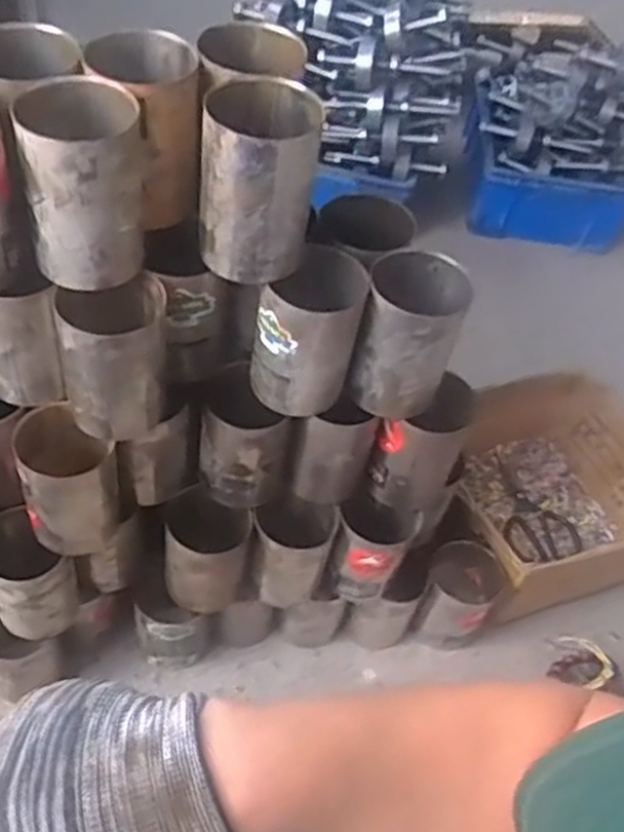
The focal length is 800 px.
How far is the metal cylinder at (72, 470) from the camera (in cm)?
78.6
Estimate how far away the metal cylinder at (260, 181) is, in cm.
65.4
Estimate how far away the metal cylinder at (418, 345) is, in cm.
75.2
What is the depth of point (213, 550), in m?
0.85
